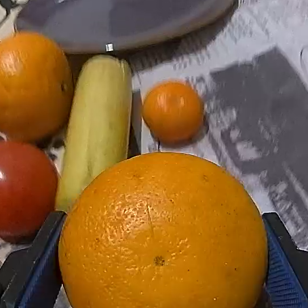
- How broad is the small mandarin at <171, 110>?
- 1.3 in
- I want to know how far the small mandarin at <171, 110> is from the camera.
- 7.3 in
